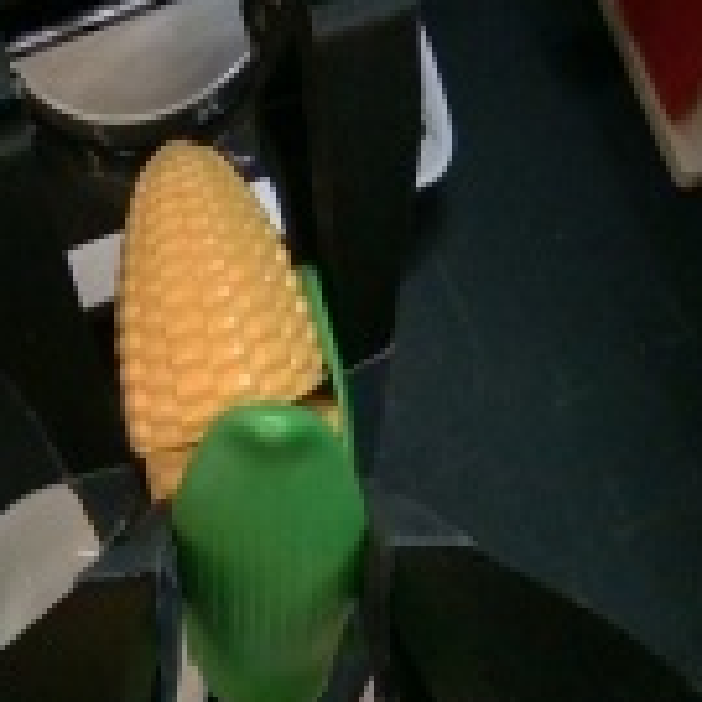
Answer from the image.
the point at x=481, y=44 depth value: 0.392 metres
true distance the point at x=481, y=44 to the point at x=486, y=273: 0.091 metres
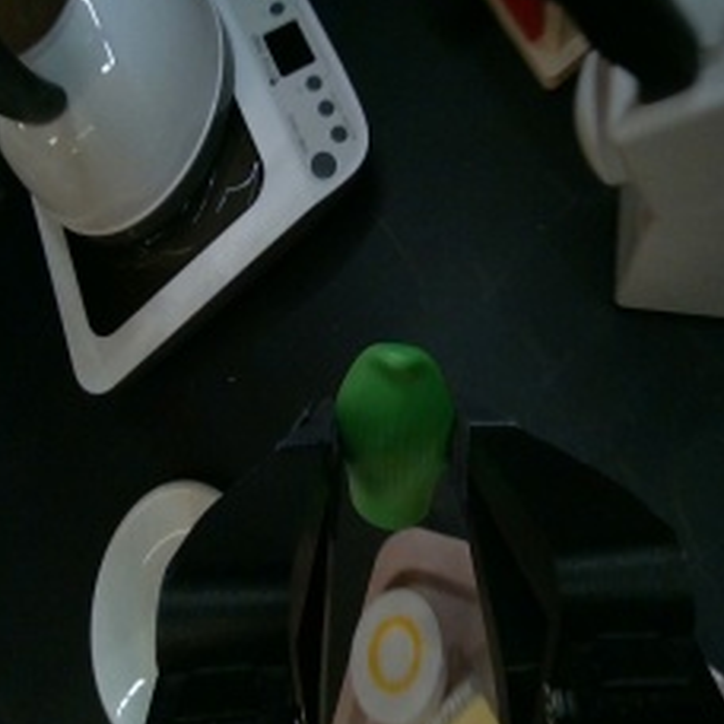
the point at x=395, y=630 depth value: 0.202 metres
true distance the point at x=395, y=630 to the point at x=26, y=363: 0.276 metres
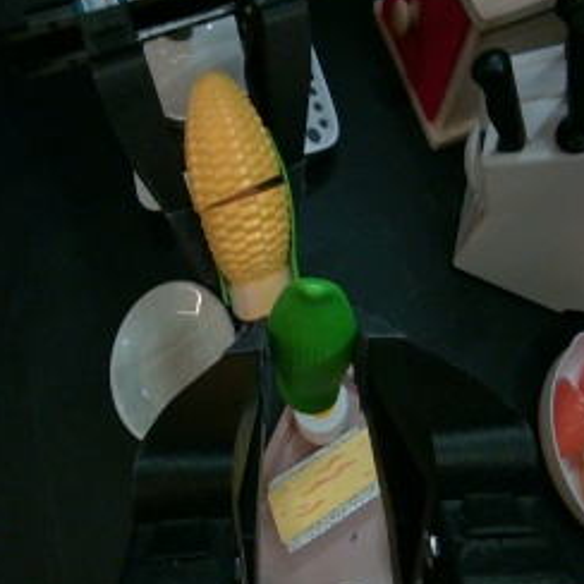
the point at x=391, y=101 depth value: 0.391 metres
true distance the point at x=398, y=479 to the point at x=391, y=101: 0.348 metres
